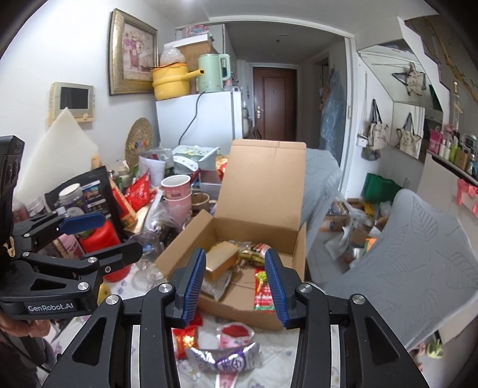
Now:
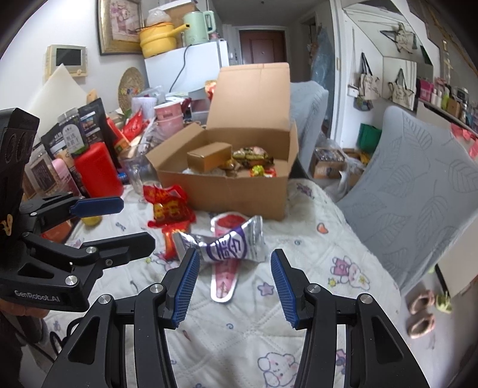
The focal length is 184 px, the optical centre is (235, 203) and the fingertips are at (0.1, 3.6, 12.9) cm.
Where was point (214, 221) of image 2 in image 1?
[219, 329]
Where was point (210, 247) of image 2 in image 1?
[217, 364]
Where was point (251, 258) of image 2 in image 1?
[248, 368]
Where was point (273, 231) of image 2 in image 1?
[269, 342]
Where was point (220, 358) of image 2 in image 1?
out of view
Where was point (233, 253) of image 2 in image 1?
[235, 368]
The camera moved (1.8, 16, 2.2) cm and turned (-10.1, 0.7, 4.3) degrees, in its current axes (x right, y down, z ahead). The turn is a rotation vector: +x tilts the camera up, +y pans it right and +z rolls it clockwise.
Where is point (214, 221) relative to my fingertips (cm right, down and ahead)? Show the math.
Same point in image 1: (219, 329)
Lens distortion: too large to triangulate
Depth: about 31.2 cm
Right of the camera = (x - centre x) * depth / focal length = (214 - 235) * 31.2 / 184 = -3.6 cm
Down from the camera = (y - centre y) * depth / focal length = (221 - 203) * 31.2 / 184 = 3.1 cm
Offset = (right, down, depth) - fingertips = (-3.6, 3.1, 31.2) - (0.1, 3.6, 12.9) = (-3.7, -0.5, 18.3) cm
Between the fingers? no
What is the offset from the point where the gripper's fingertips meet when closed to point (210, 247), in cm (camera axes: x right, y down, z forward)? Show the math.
Same point in image 1: (217, 364)
Lens distortion: too large to triangulate
Depth: about 22.5 cm
Right of the camera: about -3.2 cm
Down from the camera: about 5.5 cm
Offset = (right, down, depth) - fingertips = (-3.2, 5.5, 22.5) - (0.1, 3.6, 12.9) = (-3.3, 1.9, 9.6) cm
Between the fingers? no
